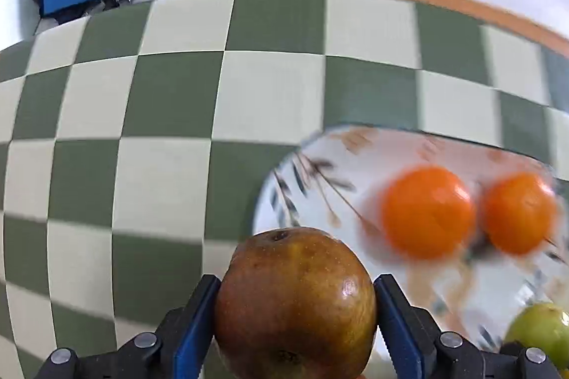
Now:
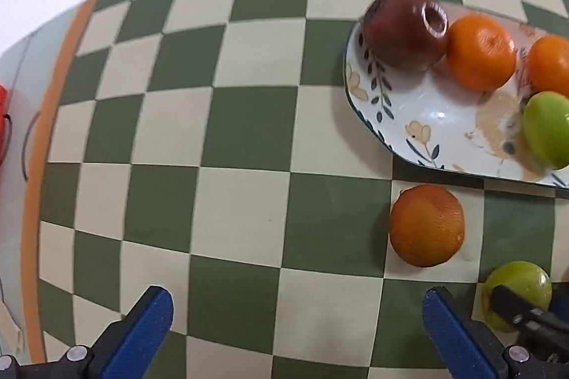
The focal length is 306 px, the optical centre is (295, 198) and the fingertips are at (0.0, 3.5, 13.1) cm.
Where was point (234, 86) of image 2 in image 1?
[133, 234]
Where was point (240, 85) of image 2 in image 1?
[140, 234]
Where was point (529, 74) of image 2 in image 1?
[482, 218]
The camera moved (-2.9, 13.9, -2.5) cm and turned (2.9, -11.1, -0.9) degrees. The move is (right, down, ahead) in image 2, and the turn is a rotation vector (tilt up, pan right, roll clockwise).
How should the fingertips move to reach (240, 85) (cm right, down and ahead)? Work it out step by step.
Match in image 1: (140, 234)
Lens distortion: noticeable, but triangulation still works here
Corrected for the turn = (140, 234) rotated by (-2.9, 11.1, 0.9) degrees = (207, 245)
Disparity in y = 245 - 85 = 160 px
Pixels from centre = 245 - 198 = 47 px
Depth = (focal length * move down - pixels from centre * move ahead) / disparity = (306 * 13.9 - 47 * (-2.5)) / 160 = (4253.4 - (-117.5)) / 160 = 4370.9 / 160 = 27.3 cm
Right of the camera ≈ -5.2 cm
Down from the camera ≈ -10.7 cm
Offset = (right, down, depth) - fingertips = (-5.2, -10.7, 27.3) - (0.0, 3.5, 13.1) = (-5.2, -14.2, 14.2) cm
Between the fingers? no
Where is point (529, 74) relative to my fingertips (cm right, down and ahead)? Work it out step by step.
Match in image 1: (482, 218)
Lens distortion: too large to triangulate
Estimated depth ≈ 19.8 cm
Right of the camera ≈ 21.0 cm
Down from the camera ≈ -11.1 cm
Offset = (right, down, depth) - fingertips = (21.0, -11.1, 19.8) - (0.0, 3.5, 13.1) = (21.0, -14.6, 6.7) cm
Between the fingers? no
